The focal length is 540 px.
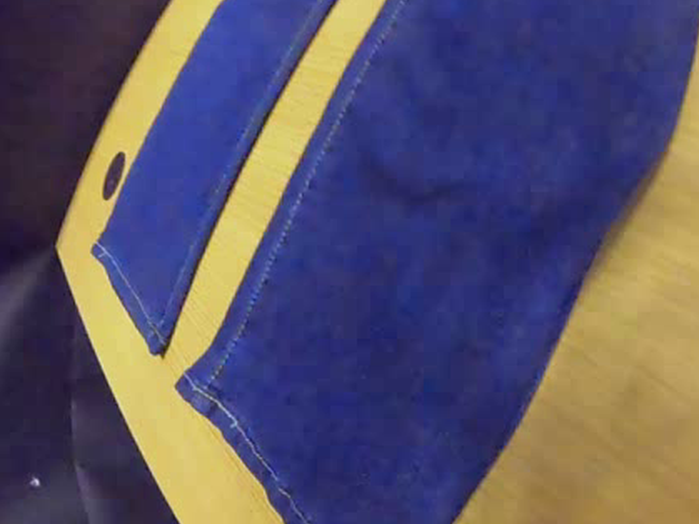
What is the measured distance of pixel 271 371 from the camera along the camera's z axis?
24.2 centimetres

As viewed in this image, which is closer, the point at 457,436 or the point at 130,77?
the point at 457,436

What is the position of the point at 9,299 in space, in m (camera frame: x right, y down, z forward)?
(-0.446, 0.046, 0.599)

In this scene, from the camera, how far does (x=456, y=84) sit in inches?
8.19

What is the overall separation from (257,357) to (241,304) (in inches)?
1.43

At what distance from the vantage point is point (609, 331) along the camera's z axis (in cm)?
14.4

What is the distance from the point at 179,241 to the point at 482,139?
0.750ft

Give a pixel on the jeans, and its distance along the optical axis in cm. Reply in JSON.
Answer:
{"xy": [446, 132], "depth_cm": 20.5}

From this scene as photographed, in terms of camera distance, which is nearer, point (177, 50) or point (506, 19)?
point (506, 19)

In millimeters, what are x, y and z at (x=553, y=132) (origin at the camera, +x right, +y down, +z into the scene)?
(70, -52, 171)

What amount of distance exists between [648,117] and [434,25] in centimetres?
12.2

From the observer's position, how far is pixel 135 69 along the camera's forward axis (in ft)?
1.938

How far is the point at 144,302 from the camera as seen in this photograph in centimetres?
35.9

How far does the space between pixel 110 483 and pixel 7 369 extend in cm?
22.4

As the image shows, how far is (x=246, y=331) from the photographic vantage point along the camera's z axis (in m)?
0.263

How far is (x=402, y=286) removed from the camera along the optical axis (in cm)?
20.2

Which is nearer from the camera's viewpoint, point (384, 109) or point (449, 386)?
point (449, 386)

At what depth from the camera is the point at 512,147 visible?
18.1cm
